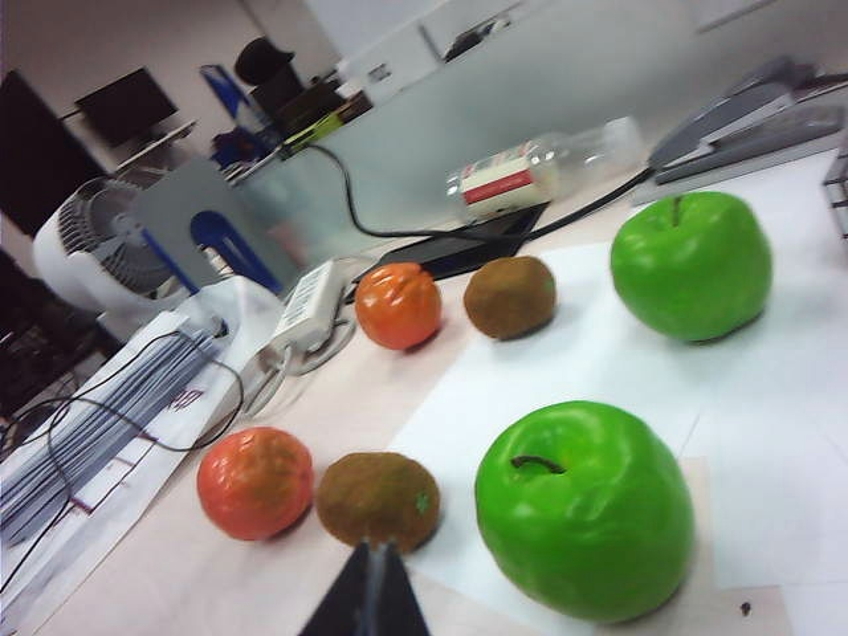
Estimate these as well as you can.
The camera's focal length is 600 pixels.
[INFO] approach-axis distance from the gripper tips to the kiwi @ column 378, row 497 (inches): 6.1
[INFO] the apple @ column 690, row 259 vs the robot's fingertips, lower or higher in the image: higher
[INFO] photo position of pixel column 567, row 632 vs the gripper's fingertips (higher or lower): lower
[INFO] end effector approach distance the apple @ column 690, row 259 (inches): 8.5
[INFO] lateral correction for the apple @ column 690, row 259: right
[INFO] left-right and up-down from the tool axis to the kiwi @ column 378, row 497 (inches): 0.9 to the left, 6.4 down
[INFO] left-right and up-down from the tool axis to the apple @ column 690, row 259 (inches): 5.3 to the right, 2.1 down
